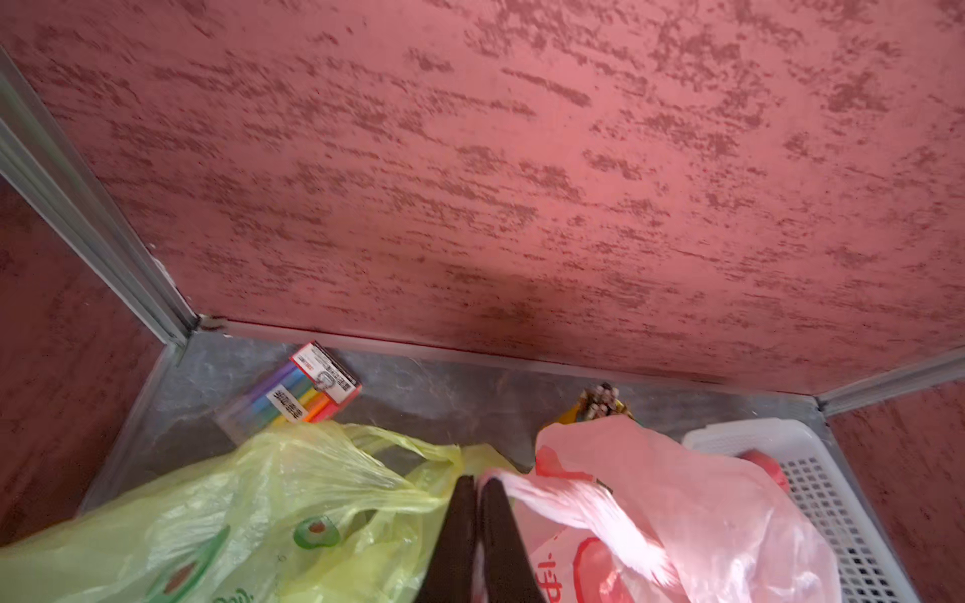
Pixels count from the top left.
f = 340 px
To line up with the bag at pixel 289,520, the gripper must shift left.
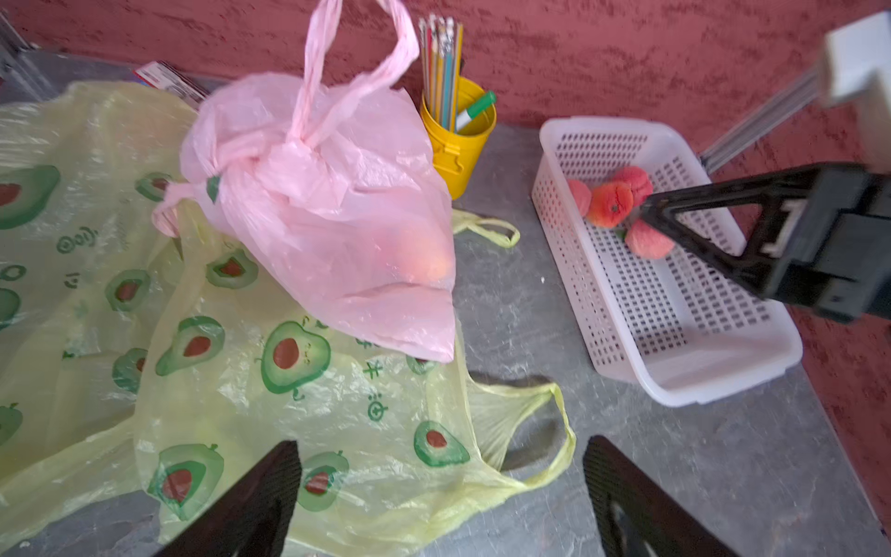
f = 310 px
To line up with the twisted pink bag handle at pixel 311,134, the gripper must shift left.
